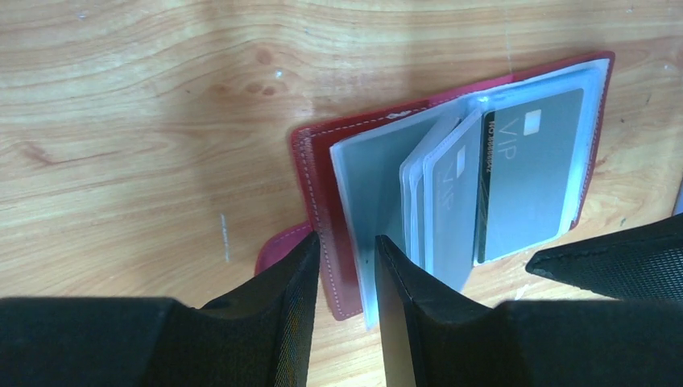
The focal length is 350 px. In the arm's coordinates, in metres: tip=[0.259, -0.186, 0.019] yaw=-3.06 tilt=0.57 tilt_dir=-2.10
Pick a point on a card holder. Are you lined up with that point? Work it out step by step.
Card holder: pixel (314, 139)
Spot straight below the gripper: (341, 232)
Gap right in the picture: about -0.012 m
Gap up in the picture: about 0.043 m
Picture right, in the arm's axes = (cos(yaw), sin(yaw)) = (cos(-3.06), sin(-3.06)) = (-0.997, -0.082)
Picture up, in the arm's axes = (-sin(yaw), cos(yaw)) = (0.082, -0.997)
Move = gap right * picture right + gap up * picture up = -0.012 * (-0.997, -0.082) + 0.043 * (0.082, -0.997) = (0.015, -0.042) m
Target = tip + move = (0.259, -0.186) + (0.015, -0.042) = (0.274, -0.228) m
Distance to move = sqrt(0.015^2 + (-0.042)^2) = 0.045 m
Lined up (within 0.02 m)? 0.045 >= 0.02, so no
